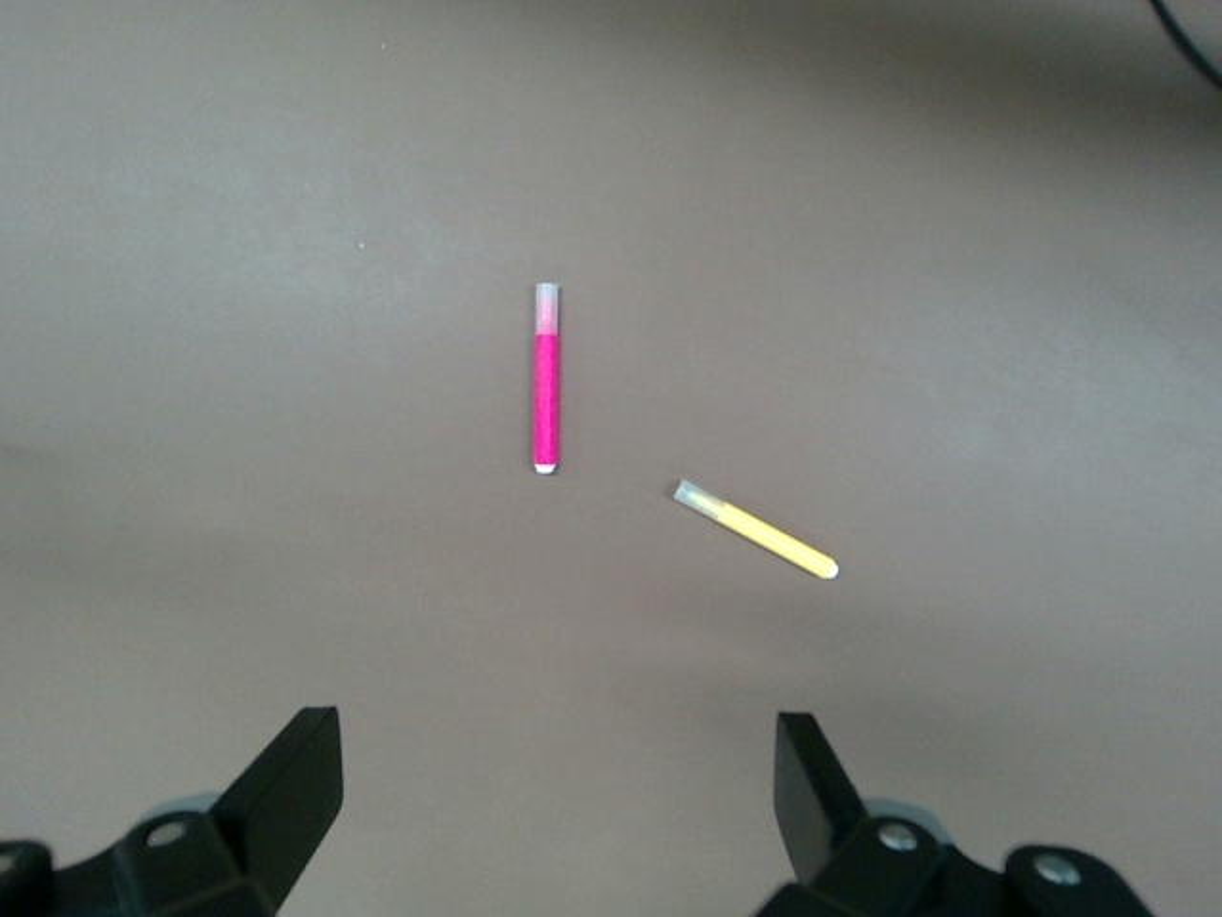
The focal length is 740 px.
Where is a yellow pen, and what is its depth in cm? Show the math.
Position in the image: (690, 495)
Opposite edges: (678, 488), (836, 574)
Apparent span = sqrt((836 - 678)^2 + (574 - 488)^2) = 180 px
Physical span: about 13.4 cm
Distance = focal length * physical span / apparent span = 740 * 13.4 / 180 = 55.1 cm
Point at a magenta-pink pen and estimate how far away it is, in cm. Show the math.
Position in the image: (545, 291)
Opposite edges: (546, 283), (546, 472)
Apparent span = 472 - 283 = 189 px
Physical span: about 13.4 cm
Distance = focal length * physical span / apparent span = 740 * 13.4 / 189 = 52.5 cm
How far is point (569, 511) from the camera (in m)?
0.54
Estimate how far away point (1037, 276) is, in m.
0.54
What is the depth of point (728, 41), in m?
0.52
